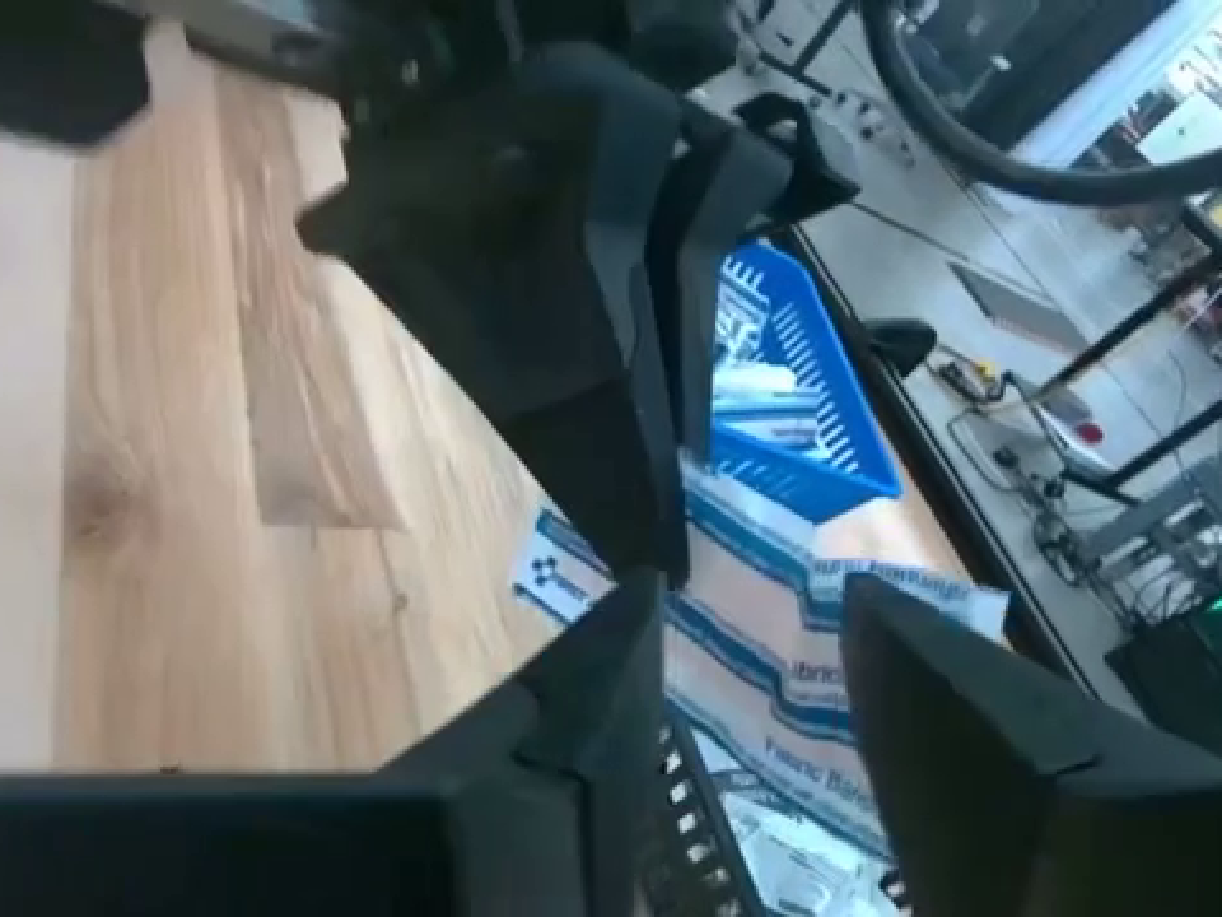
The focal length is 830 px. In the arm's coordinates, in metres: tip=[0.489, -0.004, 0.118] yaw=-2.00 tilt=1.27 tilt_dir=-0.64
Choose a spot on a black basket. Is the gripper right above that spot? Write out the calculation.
Black basket: pixel (693, 869)
Going straight down, the gripper lands at: (394, 911)
Gap right in the picture: about 0.063 m
Gap up in the picture: about 0.016 m
Picture right, in the arm's axes = (cos(yaw), sin(yaw)) = (cos(-2.00), sin(-2.00)) = (-0.416, -0.909)
Picture up, in the arm's axes = (-sin(yaw), cos(yaw)) = (0.909, -0.416)
Move = gap right * picture right + gap up * picture up = 0.063 * (-0.416, -0.909) + 0.016 * (0.909, -0.416) = (-0.012, -0.064) m
New position = tip + move = (0.489, -0.004) + (-0.012, -0.064) = (0.477, -0.068) m
Distance to move = sqrt((-0.012)^2 + (-0.064)^2) = 0.065 m
Lined up (within 0.02 m)? 0.065 >= 0.02, so no
